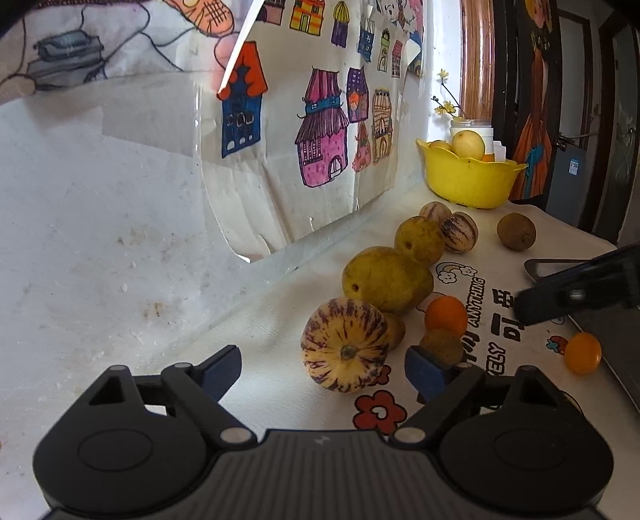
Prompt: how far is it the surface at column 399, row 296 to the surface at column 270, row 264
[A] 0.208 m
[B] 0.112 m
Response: B

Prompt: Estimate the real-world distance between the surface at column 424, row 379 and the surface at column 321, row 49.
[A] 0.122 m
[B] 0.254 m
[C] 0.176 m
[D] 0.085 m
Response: B

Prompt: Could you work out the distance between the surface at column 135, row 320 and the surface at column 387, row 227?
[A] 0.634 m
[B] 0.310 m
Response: B

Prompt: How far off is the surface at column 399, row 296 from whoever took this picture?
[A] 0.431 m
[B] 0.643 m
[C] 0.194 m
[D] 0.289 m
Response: C

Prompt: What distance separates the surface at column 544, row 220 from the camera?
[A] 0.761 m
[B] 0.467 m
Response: B

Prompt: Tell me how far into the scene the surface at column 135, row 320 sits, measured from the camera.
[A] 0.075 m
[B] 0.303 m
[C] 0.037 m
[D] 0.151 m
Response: D

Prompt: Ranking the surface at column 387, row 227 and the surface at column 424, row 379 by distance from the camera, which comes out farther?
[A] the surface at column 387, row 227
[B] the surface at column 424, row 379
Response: A

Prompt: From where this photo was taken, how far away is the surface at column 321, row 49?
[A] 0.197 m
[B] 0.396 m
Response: A

